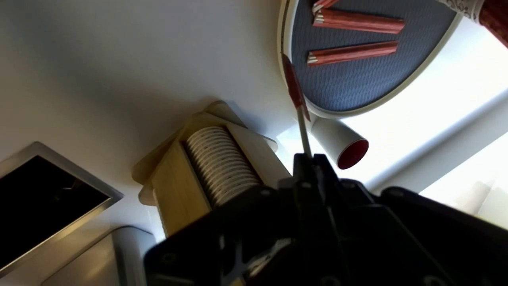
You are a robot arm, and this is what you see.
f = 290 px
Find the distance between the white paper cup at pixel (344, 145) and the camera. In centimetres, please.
60.3 cm.

